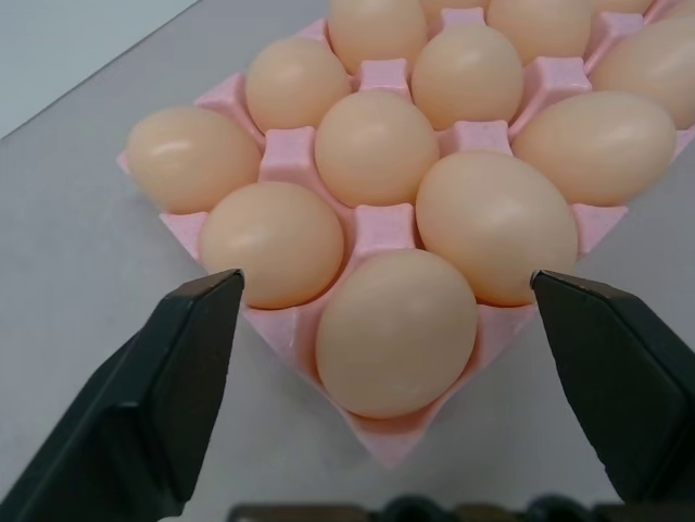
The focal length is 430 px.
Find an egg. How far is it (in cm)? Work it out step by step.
Pixel: (396, 326)
Opposite edges: (357, 413), (436, 255)
Apparent span = sqrt((436 - 357)**2 + (413 - 255)**2) = 177 px
True span ~ 4.3 cm
Distance = focal length * true span / apparent span = 430 * 4.3 / 177 = 10.4 cm
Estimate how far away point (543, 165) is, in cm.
13.2
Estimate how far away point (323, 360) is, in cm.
10.5
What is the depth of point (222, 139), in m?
0.135
